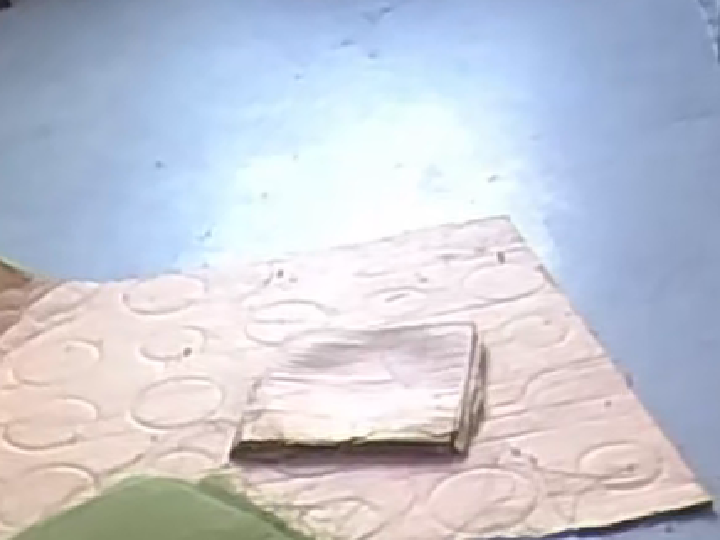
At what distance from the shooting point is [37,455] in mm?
1596

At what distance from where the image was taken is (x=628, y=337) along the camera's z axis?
67.65 inches

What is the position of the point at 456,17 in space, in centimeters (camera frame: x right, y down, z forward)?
(20.1, -51.8, 279.2)

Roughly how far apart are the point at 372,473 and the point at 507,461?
15.2 centimetres

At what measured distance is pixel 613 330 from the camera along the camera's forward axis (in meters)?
1.737

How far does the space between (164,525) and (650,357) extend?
2.205 ft

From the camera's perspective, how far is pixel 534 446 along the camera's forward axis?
4.877 feet

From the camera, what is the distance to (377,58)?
2.739 meters

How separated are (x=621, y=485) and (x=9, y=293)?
0.941 metres

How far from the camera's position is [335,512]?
1.433 meters

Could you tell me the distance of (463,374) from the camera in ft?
5.329

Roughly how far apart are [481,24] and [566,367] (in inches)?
51.10

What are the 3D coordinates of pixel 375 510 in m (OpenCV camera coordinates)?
(0.018, 0.263, 1.420)

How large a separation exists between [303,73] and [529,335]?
1252mm

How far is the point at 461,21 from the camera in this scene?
2767 mm

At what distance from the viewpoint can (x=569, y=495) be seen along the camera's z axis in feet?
4.600

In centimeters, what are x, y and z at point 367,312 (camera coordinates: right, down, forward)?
(1.1, 6.0, 180.9)
